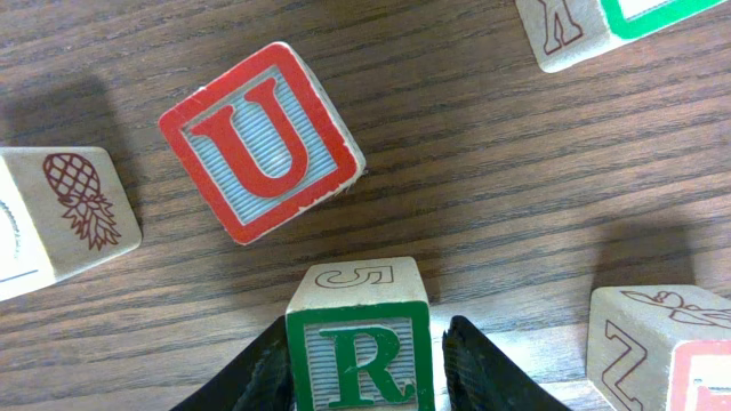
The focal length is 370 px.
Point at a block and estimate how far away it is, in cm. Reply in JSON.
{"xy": [257, 135], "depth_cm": 7.0}
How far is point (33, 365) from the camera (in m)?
0.111
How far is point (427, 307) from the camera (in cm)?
7.5
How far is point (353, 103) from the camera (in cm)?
9.8
